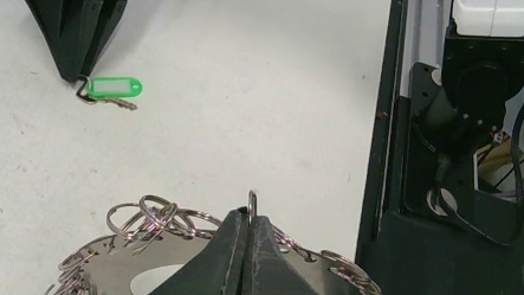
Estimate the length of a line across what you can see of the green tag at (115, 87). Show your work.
True size ≈ 4.6 cm
Endpoints: (88, 87), (141, 87)
Apparent size = 141 - 88 = 53 px
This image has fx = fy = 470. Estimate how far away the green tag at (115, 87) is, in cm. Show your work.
Distance = focal length * true size / apparent size = 470 * 4.6 / 53 = 40.8 cm
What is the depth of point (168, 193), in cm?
37.3
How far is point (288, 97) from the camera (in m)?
0.458
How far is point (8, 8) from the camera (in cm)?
44.2
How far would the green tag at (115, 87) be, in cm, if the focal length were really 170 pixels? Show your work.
Distance = focal length * true size / apparent size = 170 * 4.6 / 53 = 14.8 cm
